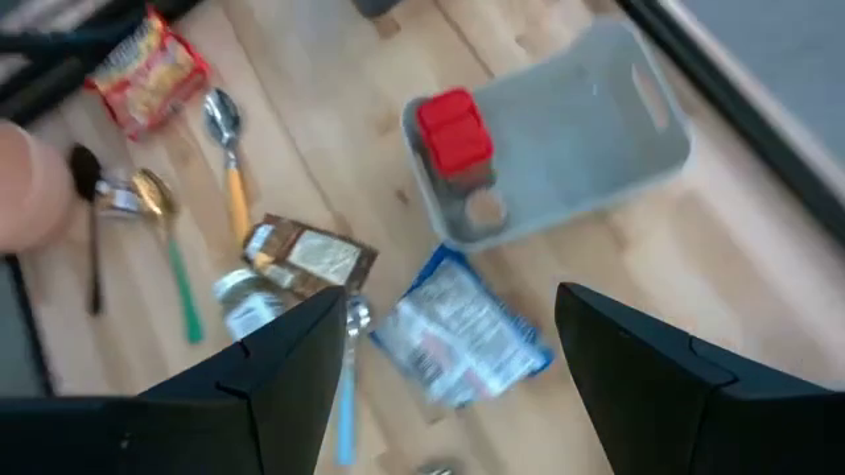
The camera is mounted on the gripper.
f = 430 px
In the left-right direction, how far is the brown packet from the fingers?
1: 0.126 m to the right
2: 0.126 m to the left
2
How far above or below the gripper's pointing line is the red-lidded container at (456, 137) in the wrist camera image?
0.008 m up
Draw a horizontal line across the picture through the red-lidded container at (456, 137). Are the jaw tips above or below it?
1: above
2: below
2
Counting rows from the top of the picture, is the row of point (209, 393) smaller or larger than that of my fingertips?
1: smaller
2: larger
2
